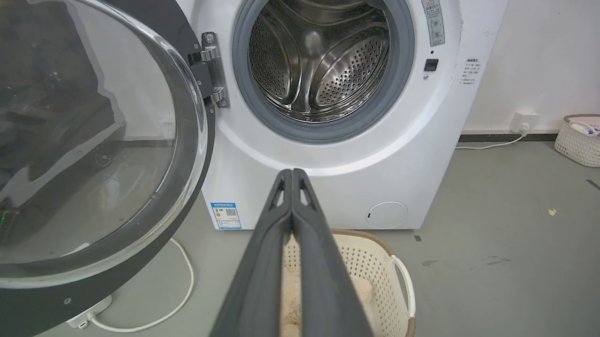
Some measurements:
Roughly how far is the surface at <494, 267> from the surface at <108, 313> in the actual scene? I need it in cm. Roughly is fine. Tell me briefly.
Around 98 centimeters.

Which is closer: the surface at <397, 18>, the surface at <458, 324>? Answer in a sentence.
Pretty sure it's the surface at <397, 18>.

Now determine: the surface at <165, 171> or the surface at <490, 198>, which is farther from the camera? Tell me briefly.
Farther: the surface at <490, 198>

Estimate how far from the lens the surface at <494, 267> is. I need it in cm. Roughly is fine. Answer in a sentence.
It's 58 centimeters away.

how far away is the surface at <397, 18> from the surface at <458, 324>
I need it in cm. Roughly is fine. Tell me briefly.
~64 centimeters

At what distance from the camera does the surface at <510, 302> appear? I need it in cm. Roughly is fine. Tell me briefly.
51 centimeters or so.

